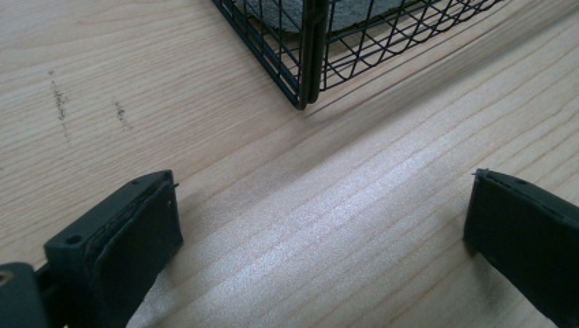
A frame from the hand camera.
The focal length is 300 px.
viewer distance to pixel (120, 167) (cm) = 10.9
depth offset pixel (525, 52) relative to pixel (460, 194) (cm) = 3.0
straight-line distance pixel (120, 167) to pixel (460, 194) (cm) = 12.3
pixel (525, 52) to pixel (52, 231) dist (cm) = 20.3
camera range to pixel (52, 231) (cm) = 9.9
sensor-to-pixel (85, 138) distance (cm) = 11.5
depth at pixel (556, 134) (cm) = 11.4
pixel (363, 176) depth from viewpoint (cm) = 10.7
